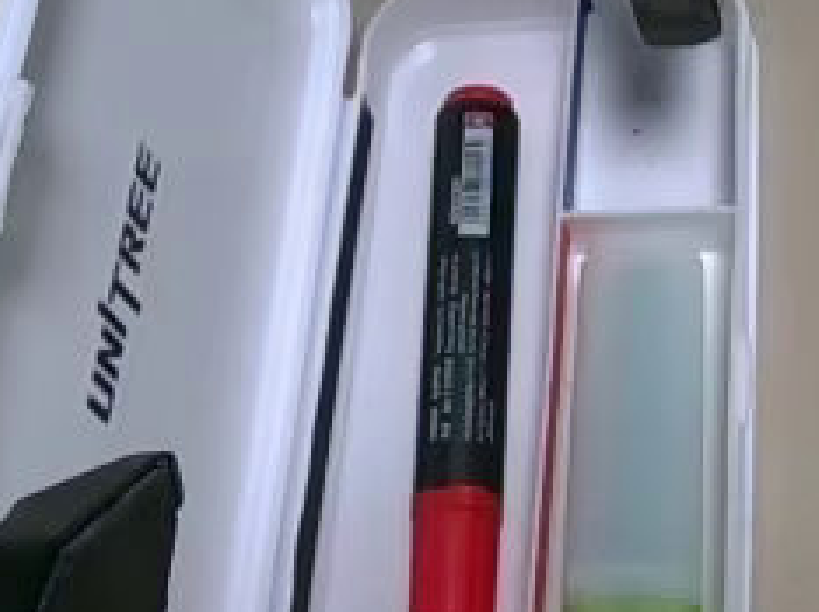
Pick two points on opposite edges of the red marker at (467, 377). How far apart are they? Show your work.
Real size ~ 1.7 cm
Opposite edges: (423, 375), (507, 379)
Apparent size = sqrt((507 - 423)**2 + (379 - 375)**2) = 84 px
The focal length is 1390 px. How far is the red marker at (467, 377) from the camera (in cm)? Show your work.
Depth = focal length * real size / apparent size = 1390 * 1.7 / 84 = 28.1 cm
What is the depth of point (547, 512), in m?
0.27
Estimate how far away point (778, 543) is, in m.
0.26
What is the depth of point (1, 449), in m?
0.22
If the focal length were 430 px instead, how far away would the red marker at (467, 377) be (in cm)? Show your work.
Depth = focal length * real size / apparent size = 430 * 1.7 / 84 = 8.7 cm
